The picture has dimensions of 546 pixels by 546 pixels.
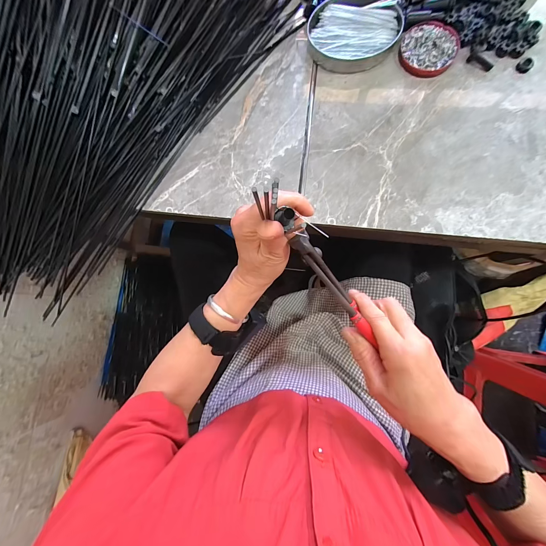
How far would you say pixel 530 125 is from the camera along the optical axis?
368mm

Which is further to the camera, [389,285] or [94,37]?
[389,285]

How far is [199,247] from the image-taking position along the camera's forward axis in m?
0.537

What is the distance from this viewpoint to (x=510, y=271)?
1.673ft

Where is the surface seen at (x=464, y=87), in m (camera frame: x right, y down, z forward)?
(0.281, -0.273, 0.385)

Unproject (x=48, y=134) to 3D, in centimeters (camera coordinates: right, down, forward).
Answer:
(-30.6, -18.9, 35.8)

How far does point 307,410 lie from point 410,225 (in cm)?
27.9

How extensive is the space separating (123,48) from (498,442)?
63.9cm

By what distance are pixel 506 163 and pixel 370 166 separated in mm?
184

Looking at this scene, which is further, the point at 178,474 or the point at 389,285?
the point at 389,285

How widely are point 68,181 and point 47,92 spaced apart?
11.3 centimetres

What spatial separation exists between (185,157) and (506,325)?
28.44 inches

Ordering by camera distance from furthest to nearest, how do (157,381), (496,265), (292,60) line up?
(496,265) → (292,60) → (157,381)

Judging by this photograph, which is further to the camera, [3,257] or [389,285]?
[389,285]

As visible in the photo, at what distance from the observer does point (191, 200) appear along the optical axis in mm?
396

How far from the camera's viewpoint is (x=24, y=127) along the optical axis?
13.79 inches

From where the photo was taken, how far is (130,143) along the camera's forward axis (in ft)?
1.260

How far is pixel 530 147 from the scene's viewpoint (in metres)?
0.365

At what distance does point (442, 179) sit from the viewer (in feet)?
1.218

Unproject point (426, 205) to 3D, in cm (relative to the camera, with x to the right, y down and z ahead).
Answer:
(21.6, -9.5, 36.9)

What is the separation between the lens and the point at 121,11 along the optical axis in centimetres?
35.3

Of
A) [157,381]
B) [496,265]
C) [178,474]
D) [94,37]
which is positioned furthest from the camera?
[496,265]

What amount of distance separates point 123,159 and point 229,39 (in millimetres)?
242
